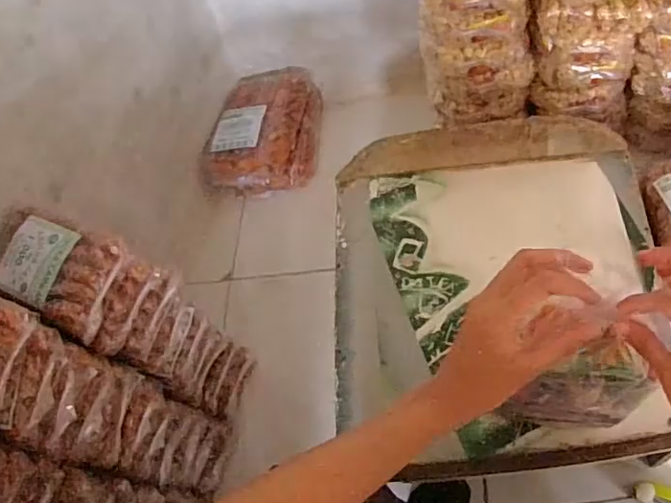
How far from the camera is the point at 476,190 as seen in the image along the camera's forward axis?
739 millimetres

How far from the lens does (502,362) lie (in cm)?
36.6

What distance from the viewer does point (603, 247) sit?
650 millimetres

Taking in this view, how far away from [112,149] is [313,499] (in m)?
0.666

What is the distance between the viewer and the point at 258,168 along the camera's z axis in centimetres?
101.3

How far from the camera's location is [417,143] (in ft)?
2.450

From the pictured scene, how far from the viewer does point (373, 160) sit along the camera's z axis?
0.767 meters

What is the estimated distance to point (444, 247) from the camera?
0.714 meters

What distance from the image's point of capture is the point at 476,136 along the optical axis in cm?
72.8

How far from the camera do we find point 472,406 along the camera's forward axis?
373 mm

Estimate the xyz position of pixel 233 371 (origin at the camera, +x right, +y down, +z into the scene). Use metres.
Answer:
(-0.152, 0.173, 0.839)

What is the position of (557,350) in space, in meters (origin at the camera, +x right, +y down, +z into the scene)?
(0.143, 0.066, 0.361)

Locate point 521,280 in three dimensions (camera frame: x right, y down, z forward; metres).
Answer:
(0.122, 0.020, 0.374)
